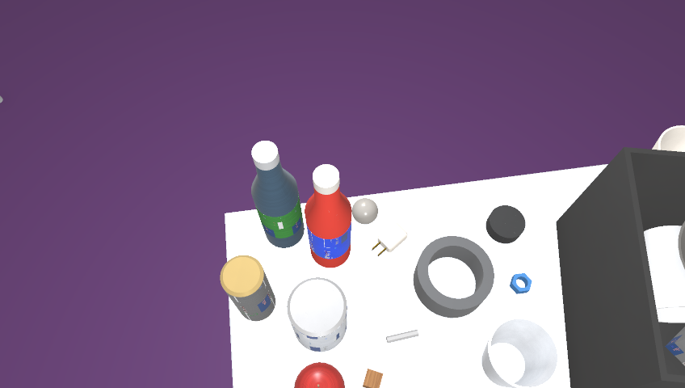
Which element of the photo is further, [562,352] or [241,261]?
[562,352]

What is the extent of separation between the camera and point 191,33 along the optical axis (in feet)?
6.95

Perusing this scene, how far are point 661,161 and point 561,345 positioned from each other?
0.28 metres

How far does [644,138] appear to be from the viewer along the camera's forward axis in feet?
6.21

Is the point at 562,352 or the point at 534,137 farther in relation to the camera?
the point at 534,137

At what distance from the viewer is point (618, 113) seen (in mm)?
1942

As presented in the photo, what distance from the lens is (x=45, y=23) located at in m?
2.14

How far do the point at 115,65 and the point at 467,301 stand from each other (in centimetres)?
181.2

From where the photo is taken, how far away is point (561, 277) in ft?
2.54

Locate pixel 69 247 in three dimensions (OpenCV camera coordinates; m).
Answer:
(-0.883, 0.174, 1.713)

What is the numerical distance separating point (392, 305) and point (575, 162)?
134.9cm

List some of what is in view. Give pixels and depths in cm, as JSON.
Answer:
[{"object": "bottle", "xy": [276, 197], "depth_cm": 65.9}, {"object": "ball", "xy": [364, 211], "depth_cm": 78.1}]

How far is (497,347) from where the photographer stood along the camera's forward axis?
2.384 ft

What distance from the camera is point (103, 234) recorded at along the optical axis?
1.73 meters

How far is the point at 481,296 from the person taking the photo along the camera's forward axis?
714 millimetres

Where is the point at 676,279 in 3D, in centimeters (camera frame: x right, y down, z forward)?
(39.7, 10.1, 62.9)

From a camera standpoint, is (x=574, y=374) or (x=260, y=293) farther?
(x=574, y=374)

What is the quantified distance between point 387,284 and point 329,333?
0.16m
